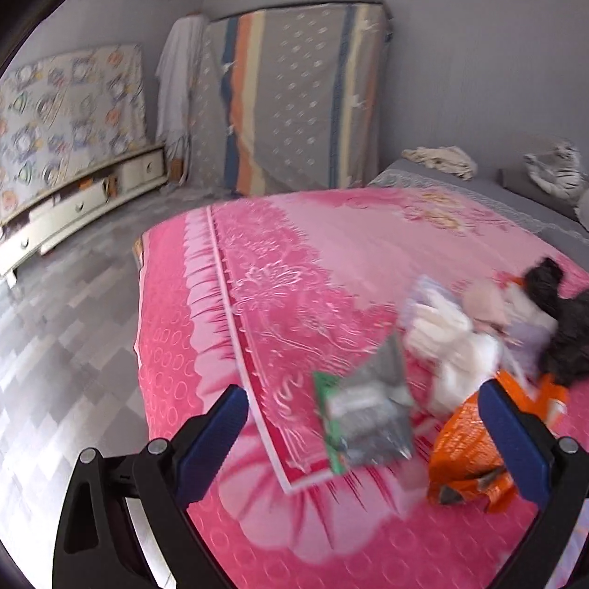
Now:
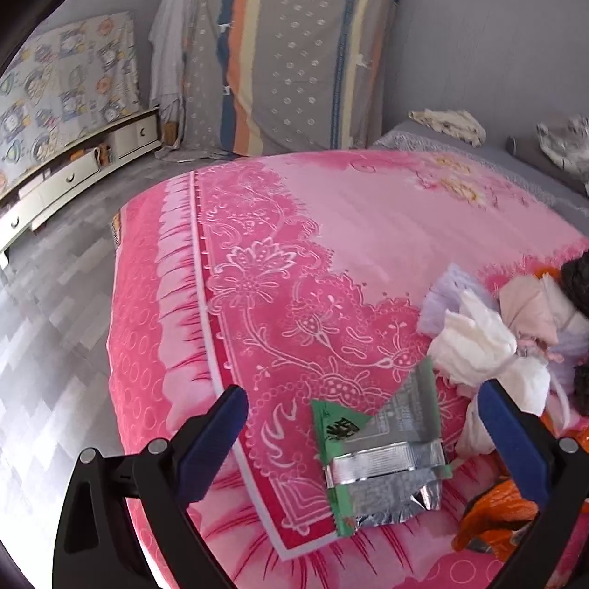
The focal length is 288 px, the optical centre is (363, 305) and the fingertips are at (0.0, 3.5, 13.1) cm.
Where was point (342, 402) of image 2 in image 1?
[337, 375]
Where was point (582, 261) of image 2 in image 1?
[542, 267]
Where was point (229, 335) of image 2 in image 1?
[249, 329]
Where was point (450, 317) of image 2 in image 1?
[419, 308]
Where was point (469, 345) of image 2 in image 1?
[432, 327]
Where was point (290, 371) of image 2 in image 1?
[298, 354]
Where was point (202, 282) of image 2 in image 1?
[226, 291]
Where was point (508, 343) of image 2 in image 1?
[462, 322]
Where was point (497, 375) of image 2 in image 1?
[454, 345]
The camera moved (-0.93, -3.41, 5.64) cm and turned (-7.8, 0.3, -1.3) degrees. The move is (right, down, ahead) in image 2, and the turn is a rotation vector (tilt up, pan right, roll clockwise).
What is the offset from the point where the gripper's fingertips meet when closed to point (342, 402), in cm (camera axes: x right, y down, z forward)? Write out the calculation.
In image 1: (337, 375)
Lens distortion: small
Without the rotation = (337, 375) rotated by (7.8, -0.3, 1.3) degrees = (335, 334)
Disparity in y = 334 - 402 = -68 px
Pixels from centre = 334 - 305 = 29 px
Depth = (focal length · move down - pixels from centre · move ahead) / disparity = (288 · (-3.41) - 29 · 5.64) / (-68) = (-982.08 - 163.56) / (-68) = -1145.64 / (-68) = 16.8 cm
Right of the camera ≈ -1.3 cm
Down from the camera ≈ 6.0 cm
Offset = (right, down, depth) - fingertips = (-1.3, 6.0, 16.8) - (0.0, 3.5, 13.1) = (-1.3, 2.5, 3.7) cm
Is that point where the fingertips would close? no
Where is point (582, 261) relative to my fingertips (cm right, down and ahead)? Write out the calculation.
In image 1: (542, 267)
Lens distortion: too large to triangulate
Depth by eye ≈ 20.4 cm
Right of the camera ≈ 20.0 cm
Down from the camera ≈ -4.0 cm
Offset = (right, down, depth) - fingertips = (20.0, -4.0, 20.4) - (0.0, 3.5, 13.1) = (20.0, -7.5, 7.3) cm
Is that point where the fingertips would close? no
